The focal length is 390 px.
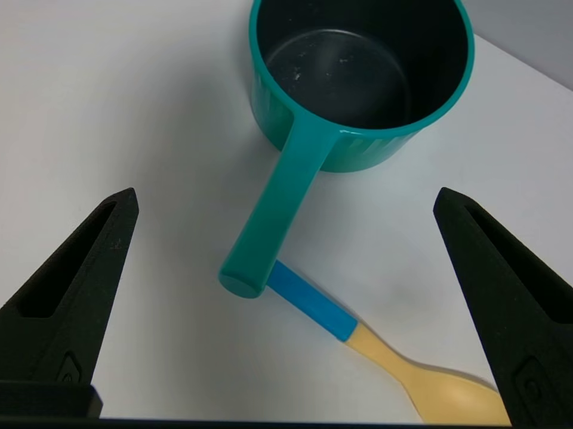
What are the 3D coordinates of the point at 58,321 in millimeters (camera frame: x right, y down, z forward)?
(-45, 21, 73)

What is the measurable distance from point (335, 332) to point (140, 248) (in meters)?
0.13

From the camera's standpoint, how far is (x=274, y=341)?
22.8 centimetres

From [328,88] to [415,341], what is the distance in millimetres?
172

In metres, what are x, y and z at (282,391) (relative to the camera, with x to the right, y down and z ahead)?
(-0.003, 0.101, 0.220)

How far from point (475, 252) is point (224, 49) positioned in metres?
0.24

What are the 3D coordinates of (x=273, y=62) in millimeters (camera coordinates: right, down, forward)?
(-9, -103, 264)

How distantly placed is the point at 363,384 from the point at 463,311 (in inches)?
3.11

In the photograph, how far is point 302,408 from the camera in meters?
0.22

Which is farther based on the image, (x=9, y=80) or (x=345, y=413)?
(x=9, y=80)

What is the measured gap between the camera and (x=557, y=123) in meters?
0.31

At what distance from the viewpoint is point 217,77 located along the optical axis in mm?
279

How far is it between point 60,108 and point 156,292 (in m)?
0.14

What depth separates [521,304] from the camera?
89mm

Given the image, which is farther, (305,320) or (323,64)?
(323,64)

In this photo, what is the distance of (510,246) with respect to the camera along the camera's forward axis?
0.339 feet

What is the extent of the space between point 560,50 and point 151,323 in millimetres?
346

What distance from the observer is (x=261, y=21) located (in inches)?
8.55

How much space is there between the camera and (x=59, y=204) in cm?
23.0

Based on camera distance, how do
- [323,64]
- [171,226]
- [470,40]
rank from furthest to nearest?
[323,64] → [171,226] → [470,40]

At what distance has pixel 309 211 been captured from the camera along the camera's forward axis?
0.841 ft

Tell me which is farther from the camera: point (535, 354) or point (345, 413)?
point (345, 413)

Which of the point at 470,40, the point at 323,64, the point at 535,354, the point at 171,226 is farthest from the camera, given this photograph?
the point at 323,64
